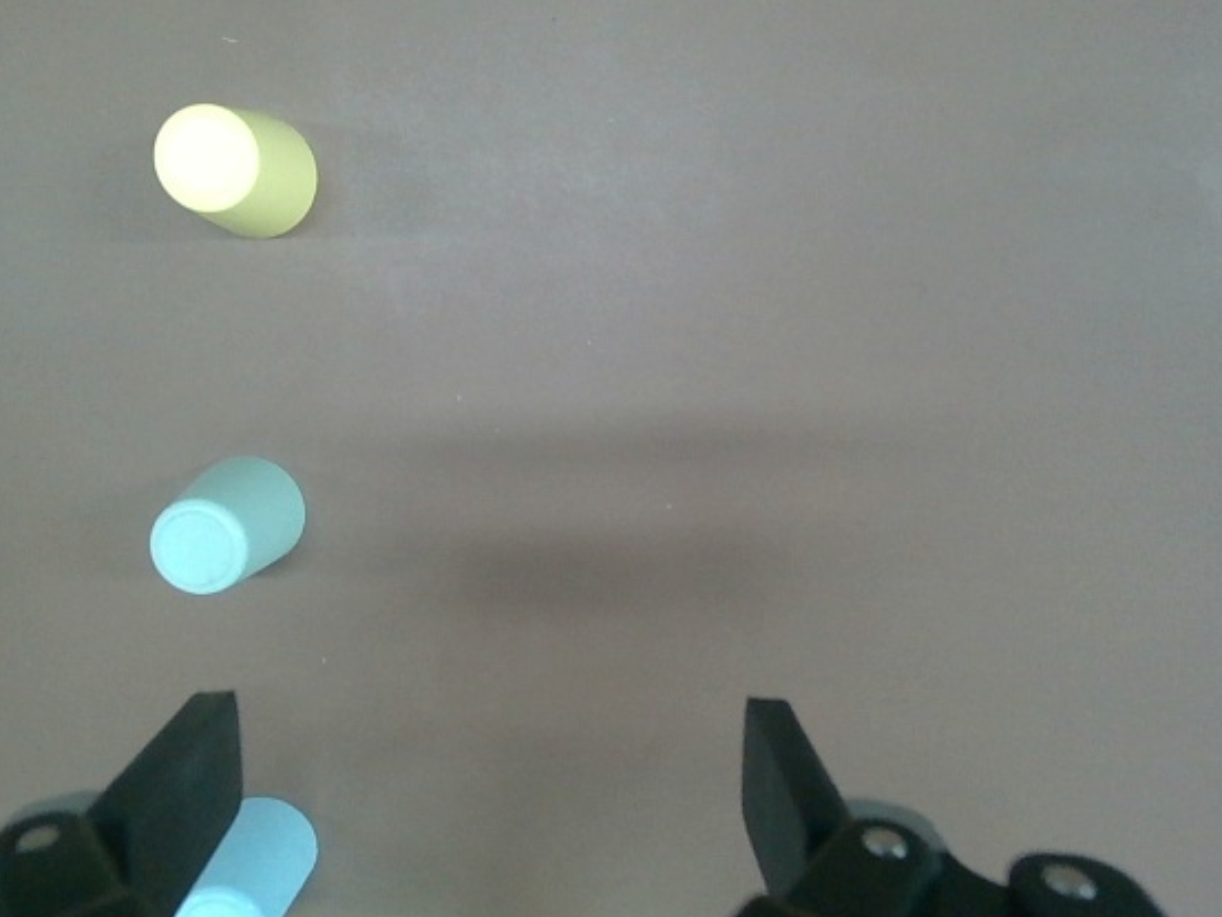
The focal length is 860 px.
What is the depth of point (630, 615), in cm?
57.3
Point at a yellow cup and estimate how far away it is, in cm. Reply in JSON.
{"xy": [230, 164], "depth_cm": 45.2}
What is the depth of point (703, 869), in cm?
59.8
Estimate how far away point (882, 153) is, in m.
0.534
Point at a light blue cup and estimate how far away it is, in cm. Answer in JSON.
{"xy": [239, 518], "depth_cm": 48.4}
